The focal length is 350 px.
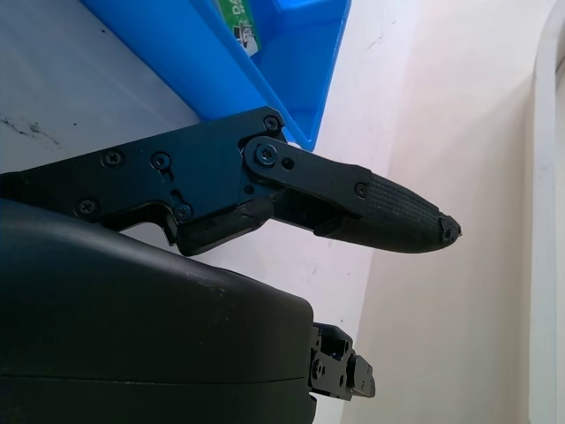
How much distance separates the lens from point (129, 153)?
7.5 cm

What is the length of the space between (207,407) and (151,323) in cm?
2.0

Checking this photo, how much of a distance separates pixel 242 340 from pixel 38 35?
0.583 feet

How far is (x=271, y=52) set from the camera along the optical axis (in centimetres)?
29.4

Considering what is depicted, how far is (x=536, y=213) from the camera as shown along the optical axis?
50.5 centimetres

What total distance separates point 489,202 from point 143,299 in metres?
0.659

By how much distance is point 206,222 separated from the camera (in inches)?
3.19

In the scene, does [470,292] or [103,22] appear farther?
[470,292]

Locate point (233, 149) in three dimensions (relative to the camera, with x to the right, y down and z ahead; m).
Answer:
(-0.014, -0.015, 0.085)

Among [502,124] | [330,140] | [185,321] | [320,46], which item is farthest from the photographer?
[502,124]

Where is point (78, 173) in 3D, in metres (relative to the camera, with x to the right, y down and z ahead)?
(-0.044, -0.008, 0.071)

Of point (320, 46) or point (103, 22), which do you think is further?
point (320, 46)

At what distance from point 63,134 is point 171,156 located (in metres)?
0.131

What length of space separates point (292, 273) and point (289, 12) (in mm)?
250

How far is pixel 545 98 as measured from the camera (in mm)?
578

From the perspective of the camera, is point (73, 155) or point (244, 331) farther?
point (73, 155)

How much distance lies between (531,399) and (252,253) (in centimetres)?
38.2

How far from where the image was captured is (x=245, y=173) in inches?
3.32

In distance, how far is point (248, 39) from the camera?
237 millimetres

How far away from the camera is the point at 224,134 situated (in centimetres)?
8.4

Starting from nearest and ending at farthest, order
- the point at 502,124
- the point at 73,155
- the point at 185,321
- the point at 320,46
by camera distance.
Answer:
the point at 185,321, the point at 73,155, the point at 320,46, the point at 502,124

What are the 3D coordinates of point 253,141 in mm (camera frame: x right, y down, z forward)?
(-9, -17, 84)

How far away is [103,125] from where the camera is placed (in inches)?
7.48
